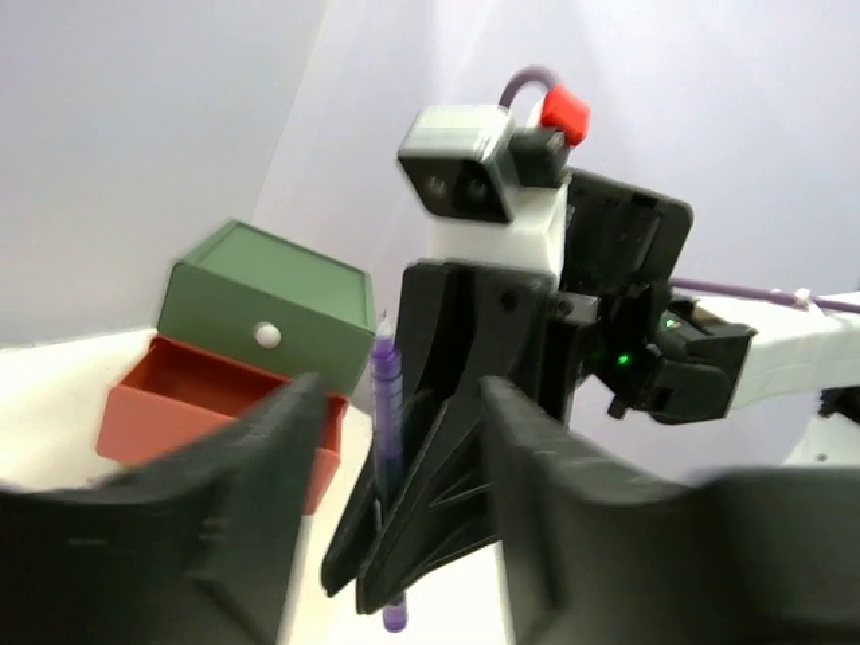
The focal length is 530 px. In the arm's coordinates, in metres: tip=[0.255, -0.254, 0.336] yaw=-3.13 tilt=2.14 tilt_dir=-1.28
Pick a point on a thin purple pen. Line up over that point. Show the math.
Thin purple pen: at (386, 370)
Where the gripper would land: (314, 579)
Error right in the picture ≈ -0.005 m (measured in the arm's xy plane; from this camera angle, the point appears right of the landing spot)
Error up in the picture ≈ 0.010 m
Picture right, in the arm's axes = (cos(yaw), sin(yaw)) = (cos(-3.13), sin(-3.13)) = (-1.000, -0.012)
Picture up, in the arm's axes = (-sin(yaw), cos(yaw)) = (0.012, -1.000)
Move = error right · picture right + error up · picture up = -0.005 · (-1.000, -0.012) + 0.010 · (0.012, -1.000) = (0.005, -0.010) m
Goal = tip + move = (0.255, -0.254) + (0.005, -0.010) = (0.260, -0.264) m
Distance to move = √(0.005² + (-0.010)²) = 0.011 m
Lined up before moving (within 0.02 m)? 0.011 < 0.02, so yes
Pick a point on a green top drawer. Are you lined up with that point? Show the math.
Green top drawer: at (246, 278)
Where the gripper would land: (314, 579)
Error right in the picture ≈ -0.130 m
Error up in the picture ≈ 0.325 m
Picture right, in the arm's axes = (cos(yaw), sin(yaw)) = (cos(-3.13), sin(-3.13)) = (-1.000, -0.012)
Picture up, in the arm's axes = (-sin(yaw), cos(yaw)) = (0.012, -1.000)
Move = error right · picture right + error up · picture up = -0.130 · (-1.000, -0.012) + 0.325 · (0.012, -1.000) = (0.134, -0.323) m
Goal = tip + move = (0.255, -0.254) + (0.134, -0.323) = (0.389, -0.577) m
Distance to move = √(0.134² + (-0.323)²) = 0.350 m
Lined up (within 0.02 m)? 0.350 ≥ 0.02, so no
